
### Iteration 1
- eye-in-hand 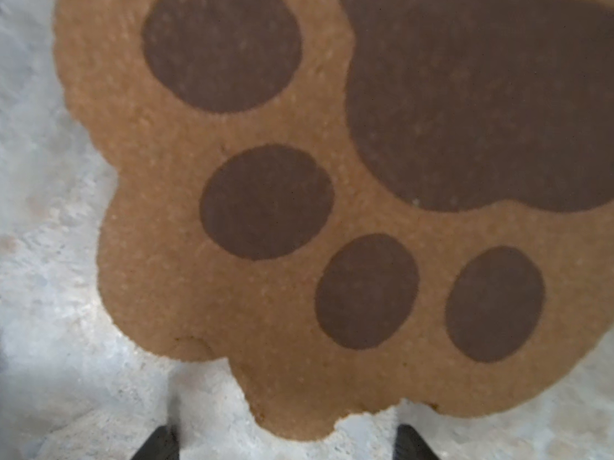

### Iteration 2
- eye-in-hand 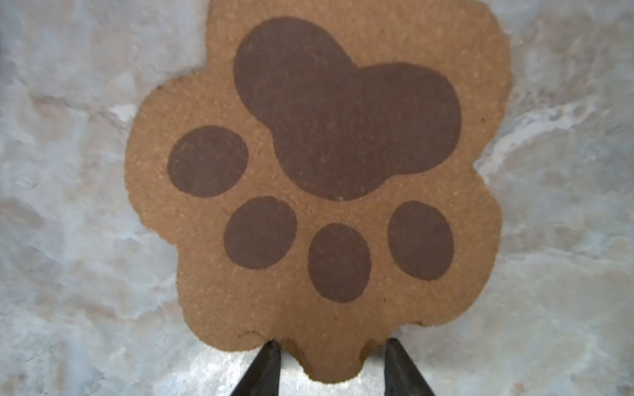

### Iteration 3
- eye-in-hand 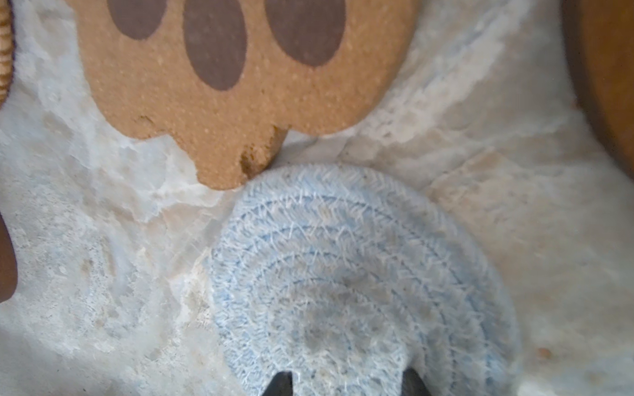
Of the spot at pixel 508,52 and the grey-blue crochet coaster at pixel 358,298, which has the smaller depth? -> spot at pixel 508,52
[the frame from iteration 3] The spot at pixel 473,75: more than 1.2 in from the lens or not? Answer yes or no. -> Yes.
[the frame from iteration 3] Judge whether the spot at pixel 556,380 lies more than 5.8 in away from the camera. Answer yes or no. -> No.
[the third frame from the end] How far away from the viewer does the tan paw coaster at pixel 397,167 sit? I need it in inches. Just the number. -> 2.8
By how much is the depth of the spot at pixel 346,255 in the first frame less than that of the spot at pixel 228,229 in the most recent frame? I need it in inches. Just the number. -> 1.1
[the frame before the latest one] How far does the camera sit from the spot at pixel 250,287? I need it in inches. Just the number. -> 3.6
